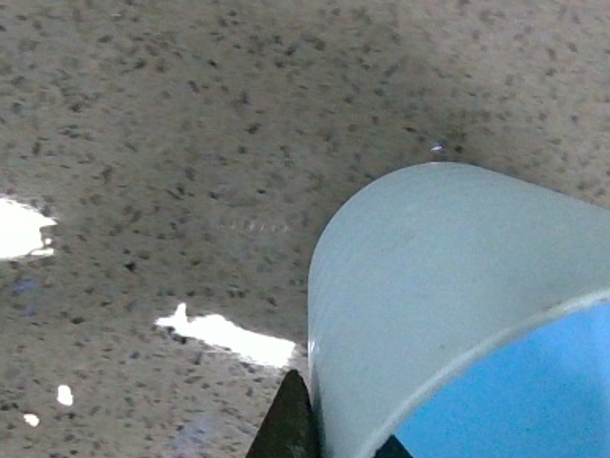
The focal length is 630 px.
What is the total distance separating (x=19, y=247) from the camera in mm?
136

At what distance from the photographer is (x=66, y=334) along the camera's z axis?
0.466ft

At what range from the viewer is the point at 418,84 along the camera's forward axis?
0.155 metres

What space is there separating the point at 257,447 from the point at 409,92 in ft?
0.335

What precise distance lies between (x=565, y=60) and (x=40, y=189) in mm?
130

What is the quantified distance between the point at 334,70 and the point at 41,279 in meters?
0.082

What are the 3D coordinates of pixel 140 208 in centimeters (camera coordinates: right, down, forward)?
(-3.8, -0.5, 14.2)

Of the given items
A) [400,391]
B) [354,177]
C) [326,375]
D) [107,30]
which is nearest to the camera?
[400,391]

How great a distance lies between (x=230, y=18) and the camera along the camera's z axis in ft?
0.460

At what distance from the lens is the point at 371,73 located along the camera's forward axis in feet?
0.497

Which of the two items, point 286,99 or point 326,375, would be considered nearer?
point 326,375

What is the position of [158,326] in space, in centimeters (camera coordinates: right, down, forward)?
(-3.5, 2.3, 14.8)

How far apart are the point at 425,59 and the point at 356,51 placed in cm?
1.7

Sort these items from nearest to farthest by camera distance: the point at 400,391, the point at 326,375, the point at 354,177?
the point at 400,391, the point at 326,375, the point at 354,177

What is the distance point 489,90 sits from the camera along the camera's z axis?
0.527 feet

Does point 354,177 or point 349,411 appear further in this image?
point 354,177

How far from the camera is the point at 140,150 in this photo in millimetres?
140

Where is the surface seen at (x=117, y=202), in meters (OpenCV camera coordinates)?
(-0.043, -0.006, 0.140)

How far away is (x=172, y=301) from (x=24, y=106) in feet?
0.178

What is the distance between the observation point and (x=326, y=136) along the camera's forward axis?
0.151 meters

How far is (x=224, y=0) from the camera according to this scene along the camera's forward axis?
0.457ft

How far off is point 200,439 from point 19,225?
70mm

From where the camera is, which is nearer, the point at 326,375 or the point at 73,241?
the point at 326,375
